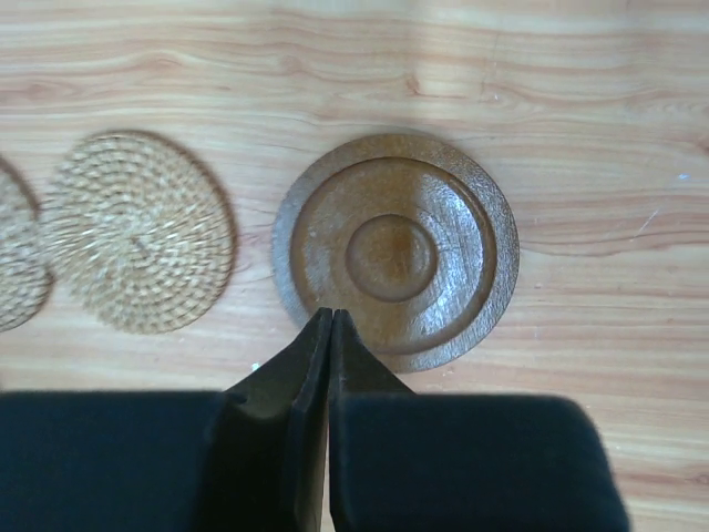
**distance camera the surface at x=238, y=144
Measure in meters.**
0.195 m.

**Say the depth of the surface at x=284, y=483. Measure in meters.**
0.057 m.

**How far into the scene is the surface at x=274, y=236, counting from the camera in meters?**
0.204 m.

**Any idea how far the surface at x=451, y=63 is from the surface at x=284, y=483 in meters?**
0.170 m.

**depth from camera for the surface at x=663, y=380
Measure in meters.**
0.204 m.

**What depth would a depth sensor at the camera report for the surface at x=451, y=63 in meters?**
0.176 m.

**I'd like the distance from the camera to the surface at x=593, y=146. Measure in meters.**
0.178 m.

